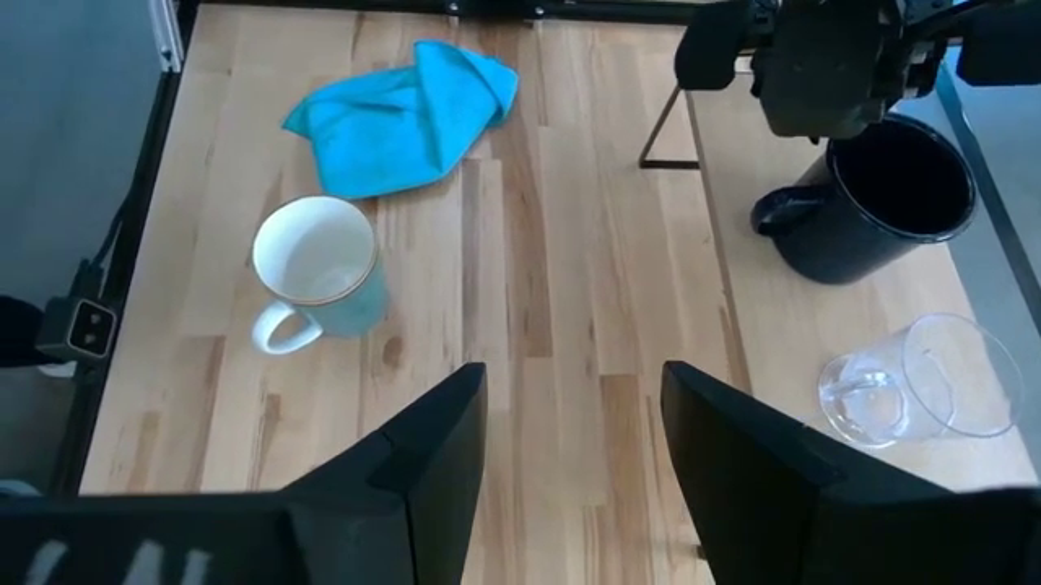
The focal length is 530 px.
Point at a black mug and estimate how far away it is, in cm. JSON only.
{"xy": [880, 200], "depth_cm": 39.0}
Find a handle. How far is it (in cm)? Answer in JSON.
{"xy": [786, 205], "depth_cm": 36.2}
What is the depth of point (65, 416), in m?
0.454
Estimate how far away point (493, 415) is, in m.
0.495
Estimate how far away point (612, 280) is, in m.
0.561
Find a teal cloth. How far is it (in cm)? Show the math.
Position in the image: (392, 122)
Opposite edges: (315, 164), (511, 71)
Apparent span = sqrt((511 - 315)^2 + (164 - 71)^2) = 217 px
True span: about 24.6 cm
Distance = focal length * true span / apparent span = 530 * 24.6 / 217 = 60.1 cm
